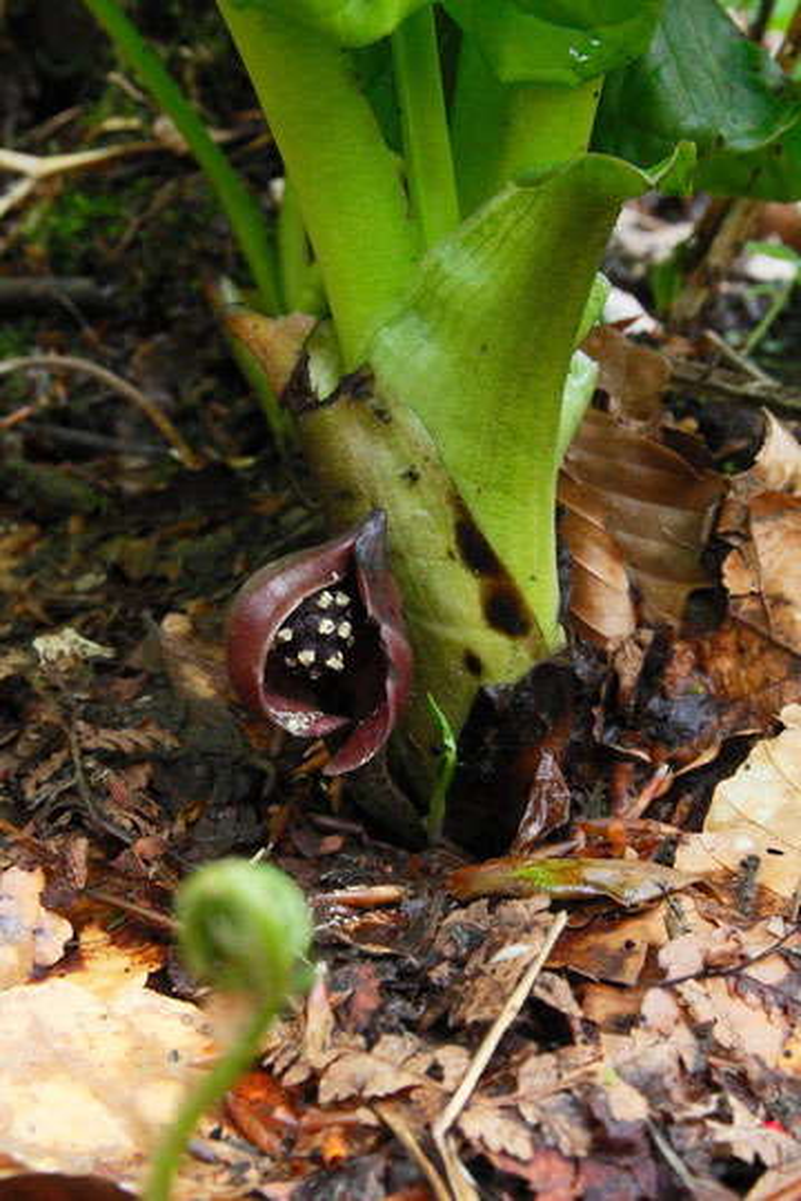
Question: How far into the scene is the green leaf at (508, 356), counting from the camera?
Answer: It's roughly 36.6cm from the lens.

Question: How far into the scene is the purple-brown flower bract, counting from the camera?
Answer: It's roughly 36.8cm from the lens.

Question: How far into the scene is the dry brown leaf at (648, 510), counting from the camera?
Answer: It's roughly 45.4cm from the lens.

